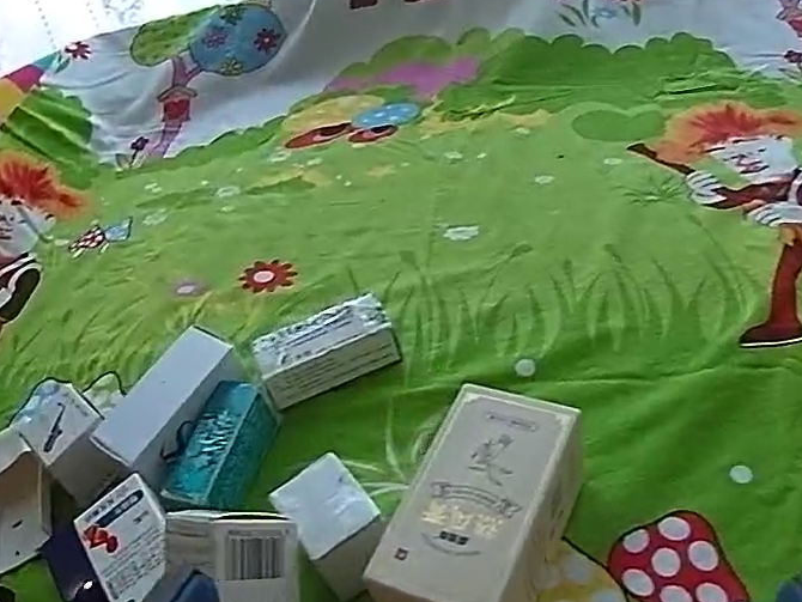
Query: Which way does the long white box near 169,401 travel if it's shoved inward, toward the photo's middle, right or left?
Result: right
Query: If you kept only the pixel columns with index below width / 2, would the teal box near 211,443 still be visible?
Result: yes
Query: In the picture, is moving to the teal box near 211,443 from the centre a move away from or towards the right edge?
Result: away from
